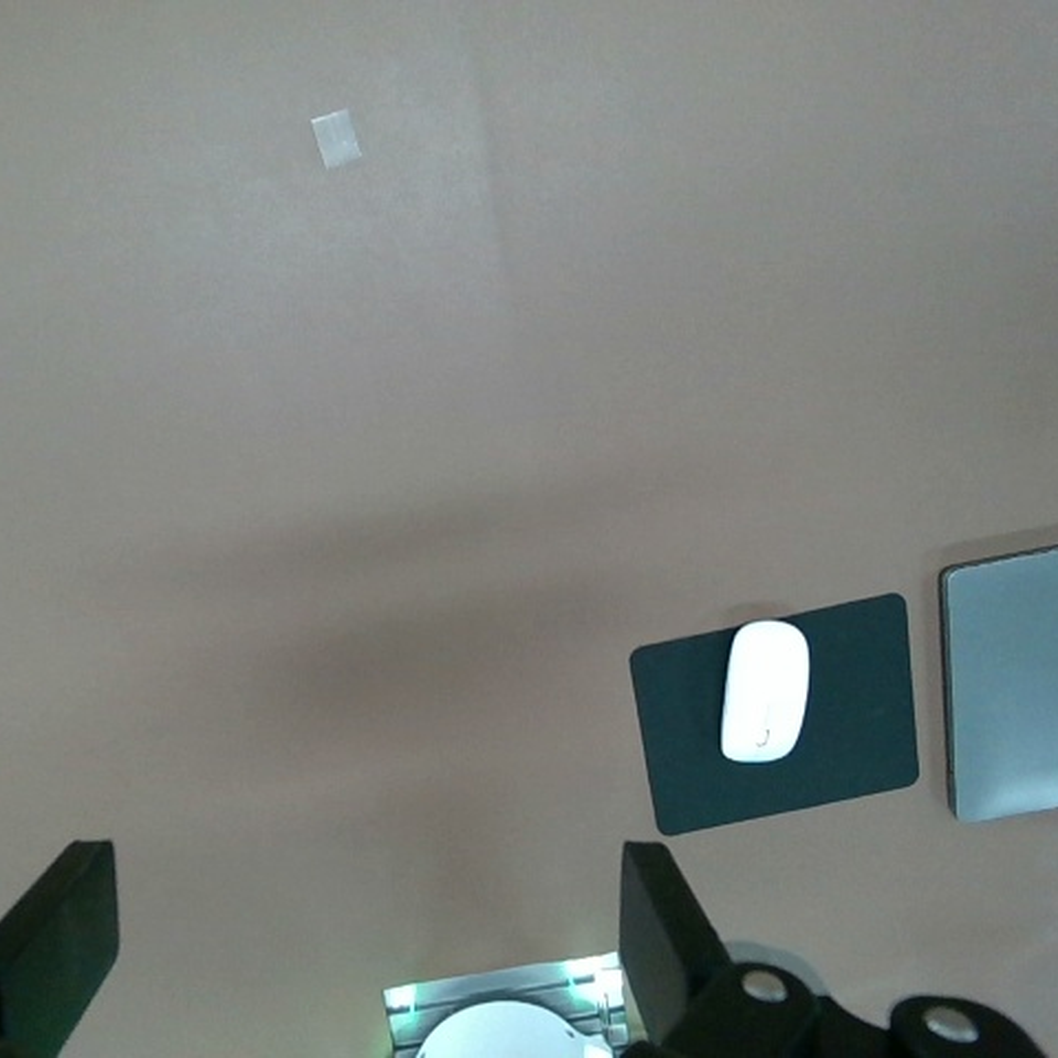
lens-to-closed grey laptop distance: 24.8 inches
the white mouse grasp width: 2.4 inches
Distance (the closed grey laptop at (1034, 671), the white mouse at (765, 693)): 8.2 inches
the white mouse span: 4.3 inches
